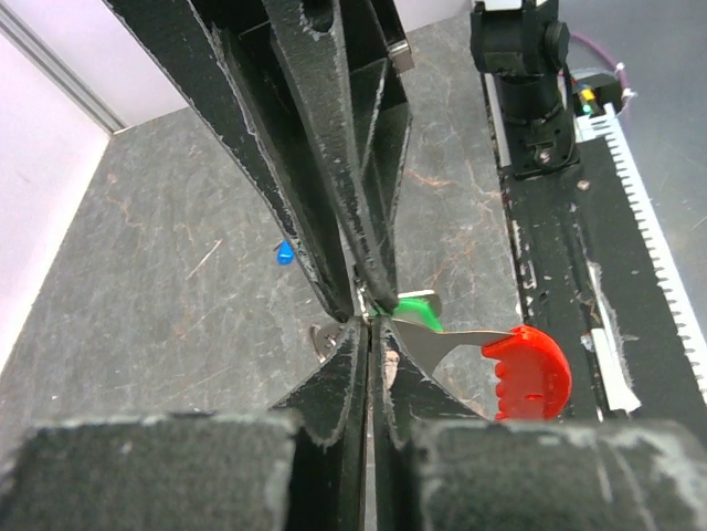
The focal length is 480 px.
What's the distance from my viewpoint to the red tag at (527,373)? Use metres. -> 0.179 m
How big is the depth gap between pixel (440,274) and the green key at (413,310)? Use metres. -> 0.329 m
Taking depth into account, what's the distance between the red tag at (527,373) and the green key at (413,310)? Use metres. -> 0.057 m
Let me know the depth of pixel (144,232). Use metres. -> 0.729 m
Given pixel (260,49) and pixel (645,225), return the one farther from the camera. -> Pixel (645,225)
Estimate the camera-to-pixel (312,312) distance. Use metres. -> 0.527 m
